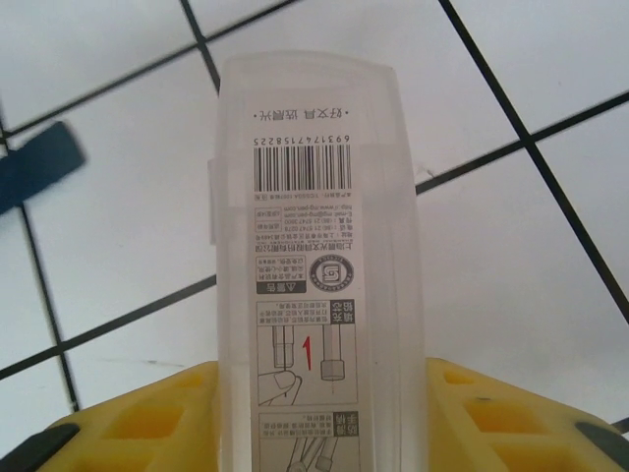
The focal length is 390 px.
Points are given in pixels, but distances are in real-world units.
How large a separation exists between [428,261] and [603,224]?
0.206ft

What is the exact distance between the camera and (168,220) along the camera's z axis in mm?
158

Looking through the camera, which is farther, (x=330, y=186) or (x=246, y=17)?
(x=246, y=17)

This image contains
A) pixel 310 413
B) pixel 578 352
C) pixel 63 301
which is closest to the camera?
pixel 310 413

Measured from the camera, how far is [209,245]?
0.153 m

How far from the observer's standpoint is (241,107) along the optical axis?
7.9 centimetres

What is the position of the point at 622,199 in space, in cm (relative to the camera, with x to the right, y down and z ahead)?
(11.0, -1.5, 13.7)

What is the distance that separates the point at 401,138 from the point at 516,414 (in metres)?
0.079

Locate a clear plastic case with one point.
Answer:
(314, 197)

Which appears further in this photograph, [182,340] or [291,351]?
[182,340]

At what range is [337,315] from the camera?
0.072 m

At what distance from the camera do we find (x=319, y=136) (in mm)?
79

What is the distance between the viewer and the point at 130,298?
15.4 centimetres

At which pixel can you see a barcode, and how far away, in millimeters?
[302, 169], 77 millimeters

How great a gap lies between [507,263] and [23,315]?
7.57 inches

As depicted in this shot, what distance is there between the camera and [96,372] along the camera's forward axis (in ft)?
0.495

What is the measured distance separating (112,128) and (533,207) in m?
0.174

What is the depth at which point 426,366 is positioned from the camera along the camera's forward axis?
0.085 metres

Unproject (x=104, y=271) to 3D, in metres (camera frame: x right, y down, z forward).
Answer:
(-0.086, 0.013, 0.157)
